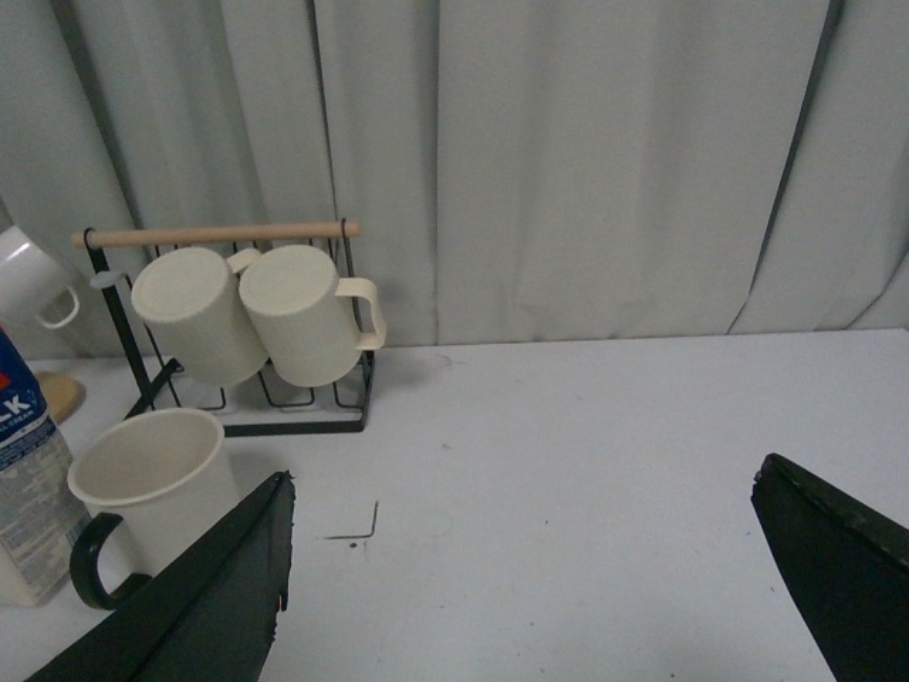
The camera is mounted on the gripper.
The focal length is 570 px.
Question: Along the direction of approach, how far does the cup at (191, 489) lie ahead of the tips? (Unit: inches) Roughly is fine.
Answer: About 7 in, forward only.

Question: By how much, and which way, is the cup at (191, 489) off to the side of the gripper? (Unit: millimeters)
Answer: Looks like 172 mm left.

